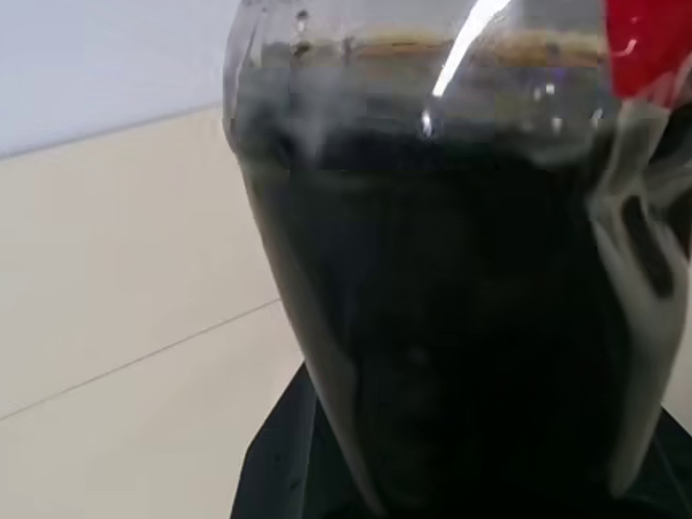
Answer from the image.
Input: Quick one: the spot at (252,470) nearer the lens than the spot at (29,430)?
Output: yep
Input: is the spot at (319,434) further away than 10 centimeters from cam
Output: nope
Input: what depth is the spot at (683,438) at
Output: Around 7.1 centimeters.
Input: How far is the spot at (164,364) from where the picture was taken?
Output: Its depth is about 27.1 centimeters.
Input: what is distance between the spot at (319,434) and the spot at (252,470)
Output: Roughly 0.8 centimeters in a straight line.
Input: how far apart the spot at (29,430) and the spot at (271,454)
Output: It's about 21.3 centimeters.
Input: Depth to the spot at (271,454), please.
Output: The spot at (271,454) sits about 6.8 centimeters away.
